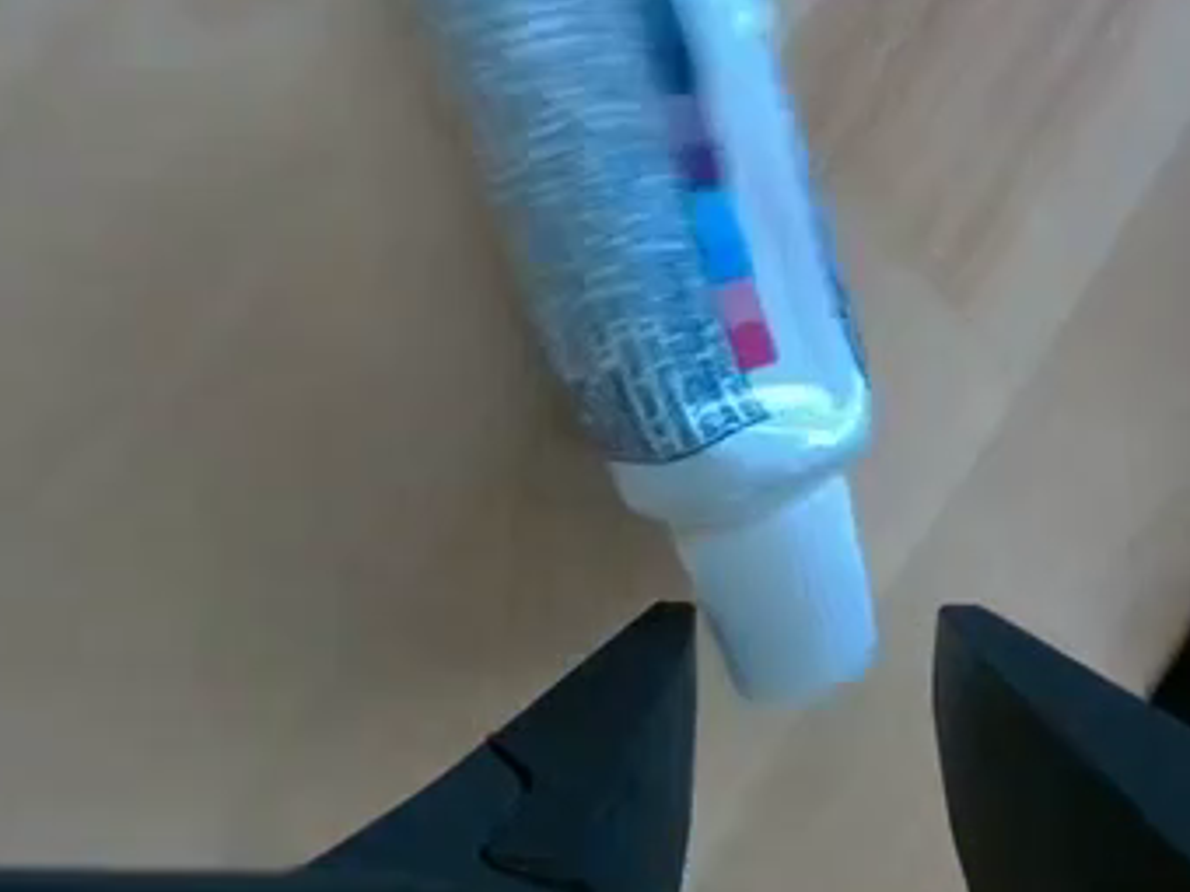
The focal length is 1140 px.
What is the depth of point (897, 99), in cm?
12.0
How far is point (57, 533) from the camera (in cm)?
9.4
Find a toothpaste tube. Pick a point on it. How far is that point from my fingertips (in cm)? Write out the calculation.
Where the fingertips would meet: pixel (812, 653), depth ≈ 11.0 cm
Toothpaste tube: pixel (628, 166), depth ≈ 9.5 cm
Forward = object depth − fingertip depth = 9.5 − 11.0 = -1.5 cm
Right of the fingertips ≈ -1.7 cm
Down from the fingertips ≈ -4.3 cm
Distance = √(forward² + right² + down²) = √((-1.5)² + (-1.7)² + (-4.3)²) = 4.9 cm
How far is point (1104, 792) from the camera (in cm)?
7.0
